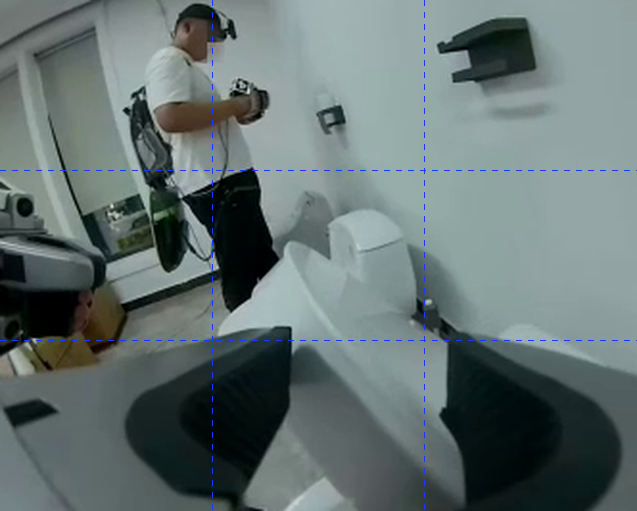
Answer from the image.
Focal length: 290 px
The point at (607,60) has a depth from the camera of 230 mm.
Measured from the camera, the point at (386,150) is 1076 mm away.
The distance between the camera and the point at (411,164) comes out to 933 mm.
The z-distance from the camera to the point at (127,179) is 2403 mm.
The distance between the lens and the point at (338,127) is 1508 mm.
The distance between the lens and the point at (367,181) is 1418 mm.
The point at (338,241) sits 1117 mm from the camera.
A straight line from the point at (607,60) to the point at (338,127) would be 1389 mm long.
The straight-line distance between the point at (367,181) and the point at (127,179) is 2247 mm.
